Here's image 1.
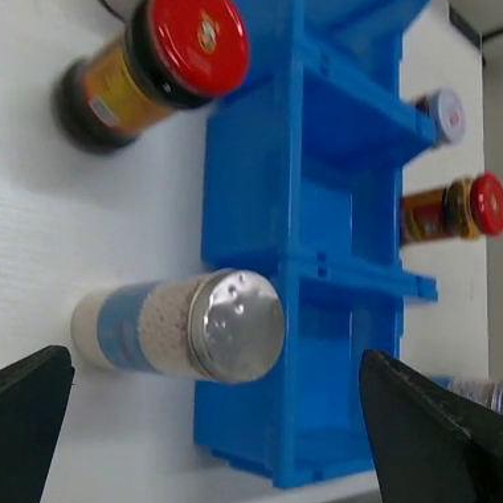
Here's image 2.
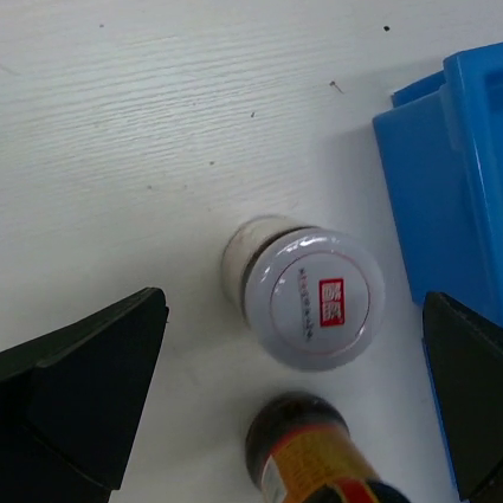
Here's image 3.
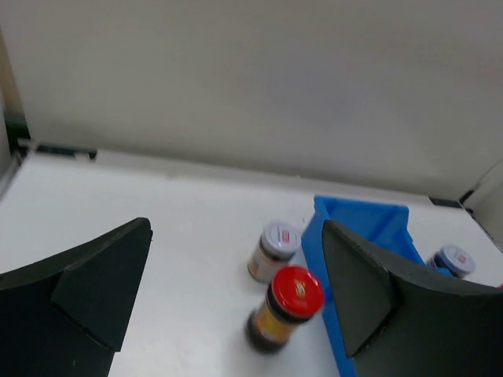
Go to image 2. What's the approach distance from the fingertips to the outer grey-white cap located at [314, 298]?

Approximately 2.6 centimetres

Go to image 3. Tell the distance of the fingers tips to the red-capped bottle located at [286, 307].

Approximately 24.1 centimetres

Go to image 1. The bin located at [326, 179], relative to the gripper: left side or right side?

Right

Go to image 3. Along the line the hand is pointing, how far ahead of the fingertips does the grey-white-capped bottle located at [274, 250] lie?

Approximately 14.5 centimetres

